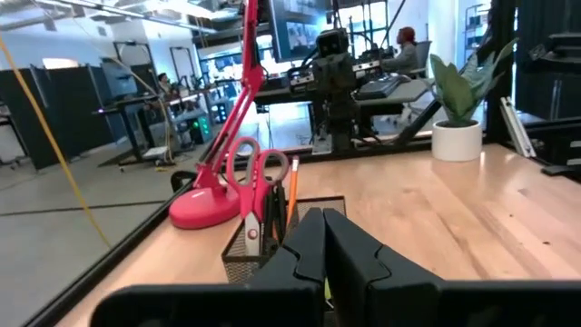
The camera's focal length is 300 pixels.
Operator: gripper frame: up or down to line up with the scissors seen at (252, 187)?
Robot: Down
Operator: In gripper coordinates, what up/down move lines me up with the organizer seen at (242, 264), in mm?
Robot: 106 mm down
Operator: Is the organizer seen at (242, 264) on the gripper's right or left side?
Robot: Left
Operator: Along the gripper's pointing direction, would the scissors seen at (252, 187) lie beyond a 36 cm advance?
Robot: No
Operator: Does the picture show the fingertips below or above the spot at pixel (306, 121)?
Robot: Below
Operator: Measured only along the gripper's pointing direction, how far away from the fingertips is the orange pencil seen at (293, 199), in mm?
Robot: About 192 mm
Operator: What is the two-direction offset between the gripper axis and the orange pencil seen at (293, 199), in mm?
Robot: 10 mm to the left; 87 mm down
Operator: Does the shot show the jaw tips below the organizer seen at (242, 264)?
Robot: No
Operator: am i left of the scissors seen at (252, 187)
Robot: No
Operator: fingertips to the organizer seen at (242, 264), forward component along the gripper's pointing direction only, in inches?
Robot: About 4.2 in
